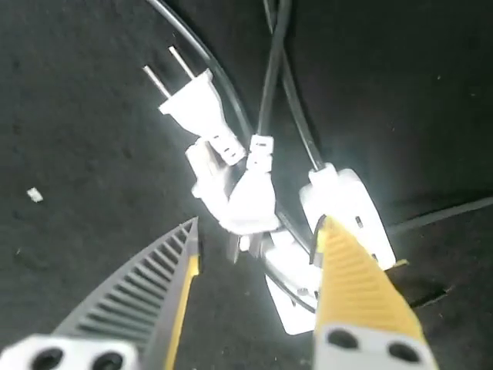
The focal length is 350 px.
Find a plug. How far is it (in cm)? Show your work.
Pixel: (196, 107)
Edge pixels: (173, 118), (220, 98)
Span in the image = sqrt((220 - 173)**2 + (118 - 98)**2) = 51 px
Real span ~ 2.2 cm
Depth = focal length * real span / span in the image = 350 * 2.2 / 51 = 15.1 cm
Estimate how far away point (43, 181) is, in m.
0.174
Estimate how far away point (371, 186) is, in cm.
16.5
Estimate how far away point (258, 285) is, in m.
0.192
